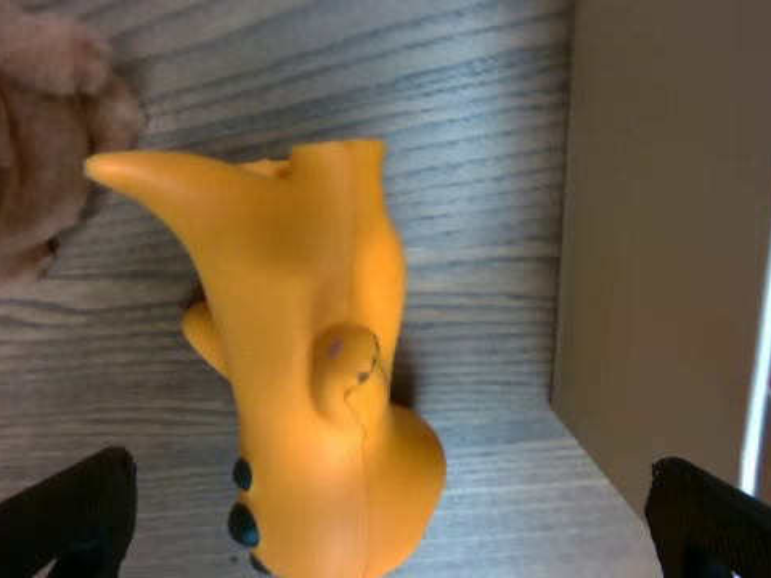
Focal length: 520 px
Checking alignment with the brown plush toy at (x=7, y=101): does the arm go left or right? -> left
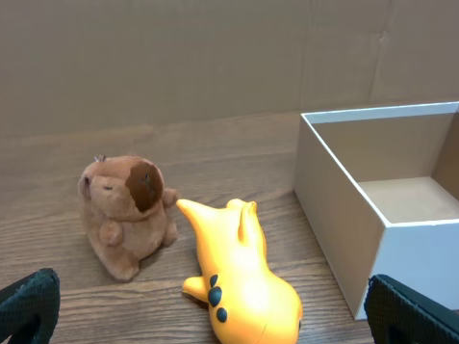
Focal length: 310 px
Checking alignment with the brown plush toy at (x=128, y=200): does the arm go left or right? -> left
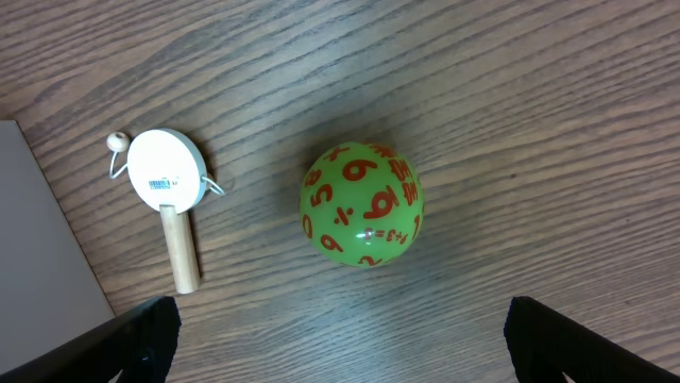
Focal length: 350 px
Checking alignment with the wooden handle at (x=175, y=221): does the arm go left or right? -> left
